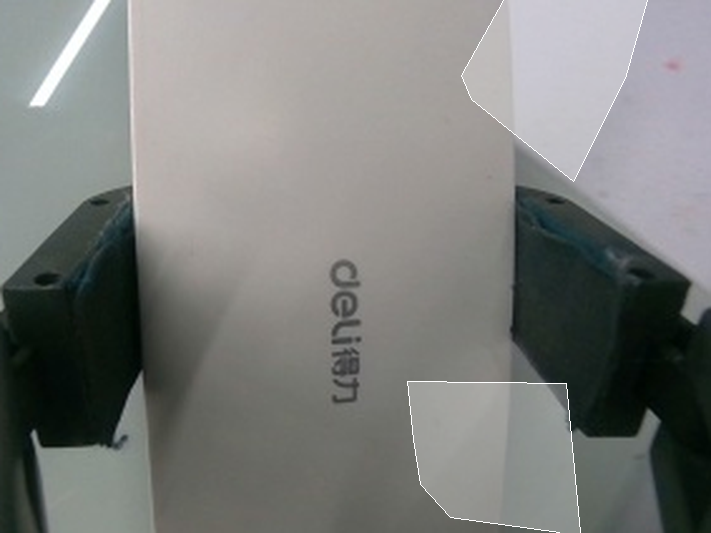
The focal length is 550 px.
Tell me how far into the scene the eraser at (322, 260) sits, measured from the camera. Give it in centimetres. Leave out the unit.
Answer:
10
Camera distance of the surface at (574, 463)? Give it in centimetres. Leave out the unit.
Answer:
15
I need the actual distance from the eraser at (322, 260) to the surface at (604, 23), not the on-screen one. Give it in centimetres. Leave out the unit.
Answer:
19
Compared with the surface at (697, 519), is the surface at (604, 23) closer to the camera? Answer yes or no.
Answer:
No
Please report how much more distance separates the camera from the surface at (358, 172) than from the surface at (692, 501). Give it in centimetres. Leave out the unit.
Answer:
3
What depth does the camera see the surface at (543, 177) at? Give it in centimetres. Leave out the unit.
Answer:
21
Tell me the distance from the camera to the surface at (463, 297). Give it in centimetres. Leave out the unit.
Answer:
10
